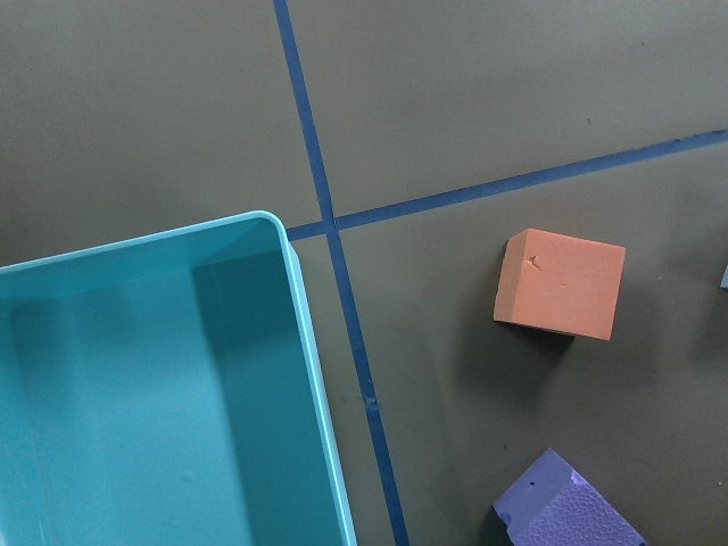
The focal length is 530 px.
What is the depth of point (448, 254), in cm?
39.1
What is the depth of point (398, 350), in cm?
38.9
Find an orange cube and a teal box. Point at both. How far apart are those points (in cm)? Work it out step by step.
Orange cube: pixel (560, 279), depth ~ 33.1 cm
Teal box: pixel (165, 421), depth ~ 38.9 cm
Offset in the image plane ~ 28.8 cm
Depth offset = 38.9 - 33.1 = 5.8 cm
Distance = sqrt(offset in the image plane**2 + depth offset**2) = sqrt(28.8**2 + 5.8**2) = 29.4 cm
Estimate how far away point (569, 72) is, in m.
0.40
